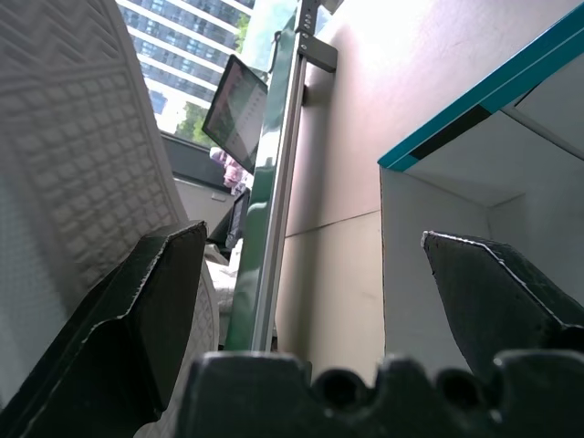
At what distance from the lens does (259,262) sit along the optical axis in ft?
1.329

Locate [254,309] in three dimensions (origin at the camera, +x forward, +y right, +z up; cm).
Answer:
(37.9, -3.6, -9.7)

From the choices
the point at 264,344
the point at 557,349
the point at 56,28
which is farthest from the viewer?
the point at 264,344

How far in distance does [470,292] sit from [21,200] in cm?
9.4

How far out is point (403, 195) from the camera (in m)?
0.208

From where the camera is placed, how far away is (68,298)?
0.071m

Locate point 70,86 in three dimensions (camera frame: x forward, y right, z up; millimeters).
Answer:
(82, -50, 30)

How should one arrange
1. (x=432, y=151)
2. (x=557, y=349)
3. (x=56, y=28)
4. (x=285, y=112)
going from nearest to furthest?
(x=557, y=349) → (x=56, y=28) → (x=432, y=151) → (x=285, y=112)

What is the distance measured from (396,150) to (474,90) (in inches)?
2.04

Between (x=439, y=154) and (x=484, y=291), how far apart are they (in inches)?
5.26

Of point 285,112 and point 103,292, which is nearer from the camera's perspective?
point 103,292

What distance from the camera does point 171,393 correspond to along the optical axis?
0.069 m

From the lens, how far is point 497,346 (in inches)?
2.80

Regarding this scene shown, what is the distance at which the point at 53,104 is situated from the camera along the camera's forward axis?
7.7 centimetres

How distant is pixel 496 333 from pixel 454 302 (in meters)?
0.016

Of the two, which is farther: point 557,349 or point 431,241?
point 431,241

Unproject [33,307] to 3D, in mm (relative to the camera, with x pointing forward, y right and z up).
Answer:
(68, -48, -17)

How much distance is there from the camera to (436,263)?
97mm

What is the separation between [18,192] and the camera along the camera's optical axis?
2.67 inches

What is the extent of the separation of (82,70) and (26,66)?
0.57 inches

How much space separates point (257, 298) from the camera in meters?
0.382

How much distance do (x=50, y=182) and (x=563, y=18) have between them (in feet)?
0.517

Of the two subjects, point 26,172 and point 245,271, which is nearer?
point 26,172
